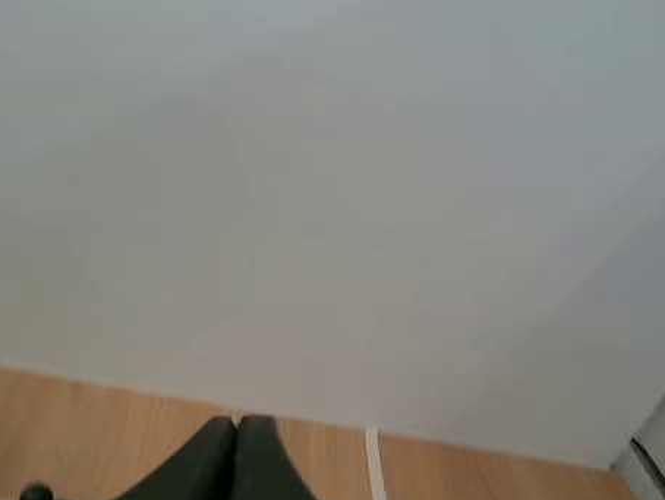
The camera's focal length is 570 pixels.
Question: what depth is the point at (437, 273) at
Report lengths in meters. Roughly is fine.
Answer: around 0.46 m

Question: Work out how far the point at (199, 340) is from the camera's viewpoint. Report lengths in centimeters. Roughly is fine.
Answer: around 49 cm

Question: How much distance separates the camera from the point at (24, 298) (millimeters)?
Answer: around 459 mm

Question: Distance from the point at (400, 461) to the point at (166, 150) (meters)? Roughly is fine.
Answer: around 0.34 m

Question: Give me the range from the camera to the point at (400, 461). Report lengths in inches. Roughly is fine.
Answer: around 20 in

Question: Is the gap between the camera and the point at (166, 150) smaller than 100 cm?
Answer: yep

